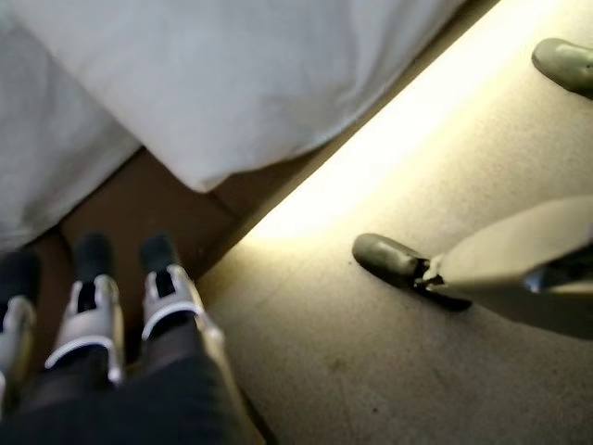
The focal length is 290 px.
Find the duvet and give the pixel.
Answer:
[233,75]

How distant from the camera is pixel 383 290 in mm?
492
